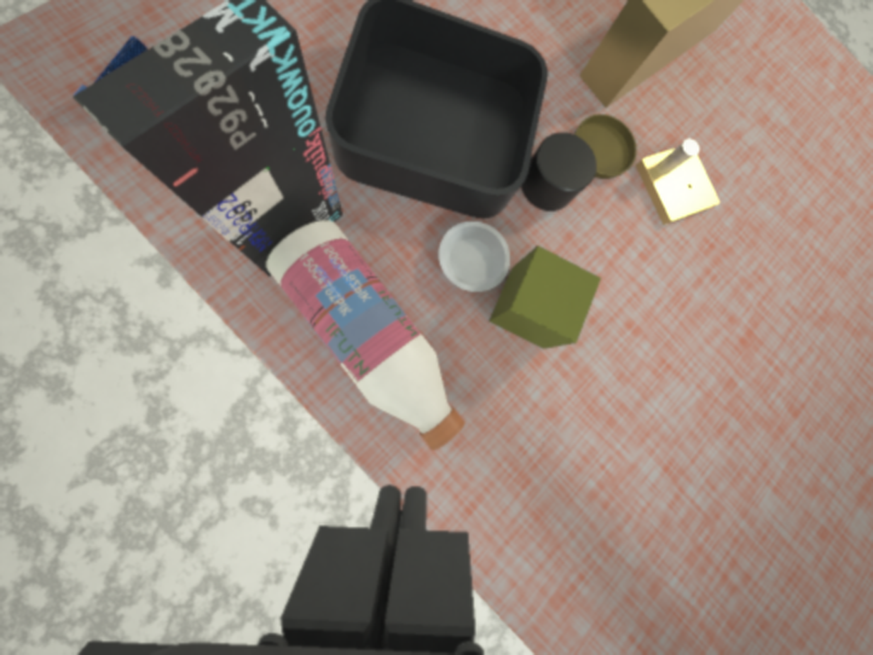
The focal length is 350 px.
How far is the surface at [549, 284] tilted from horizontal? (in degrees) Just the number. 0
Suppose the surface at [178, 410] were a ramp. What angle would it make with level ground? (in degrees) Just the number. 0
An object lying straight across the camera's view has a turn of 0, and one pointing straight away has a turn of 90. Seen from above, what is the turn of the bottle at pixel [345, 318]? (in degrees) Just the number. 52
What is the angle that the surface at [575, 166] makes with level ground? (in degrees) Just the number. 0
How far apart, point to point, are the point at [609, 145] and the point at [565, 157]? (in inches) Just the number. 3.3
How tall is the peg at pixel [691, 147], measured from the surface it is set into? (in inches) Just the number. 1.2
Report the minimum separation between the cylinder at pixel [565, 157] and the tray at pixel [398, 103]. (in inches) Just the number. 0.2
